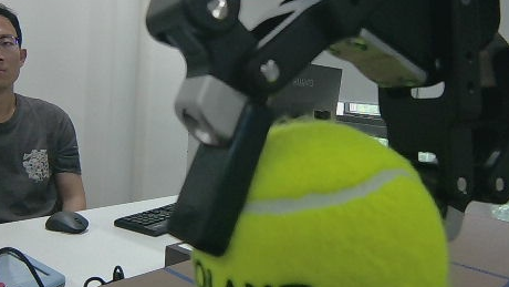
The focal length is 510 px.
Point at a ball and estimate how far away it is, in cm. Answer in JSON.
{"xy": [329, 276], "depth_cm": 11.2}
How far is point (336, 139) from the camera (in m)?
0.13
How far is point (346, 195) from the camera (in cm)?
11.8
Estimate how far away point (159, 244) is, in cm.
119.7
